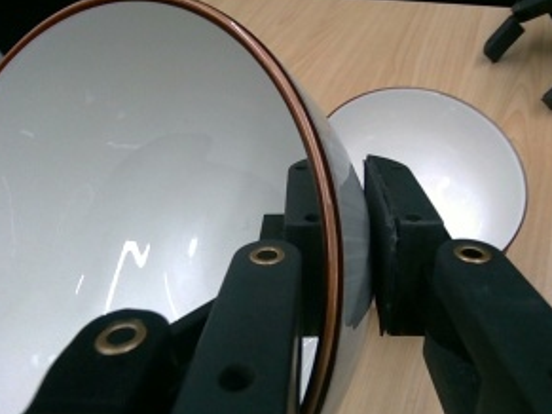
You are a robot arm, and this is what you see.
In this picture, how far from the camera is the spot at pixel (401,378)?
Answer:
about 23.3 centimeters
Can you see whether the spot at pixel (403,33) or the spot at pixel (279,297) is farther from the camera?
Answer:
the spot at pixel (403,33)
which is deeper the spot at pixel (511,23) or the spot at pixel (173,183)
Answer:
the spot at pixel (511,23)
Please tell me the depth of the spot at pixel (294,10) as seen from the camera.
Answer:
about 52.4 centimeters
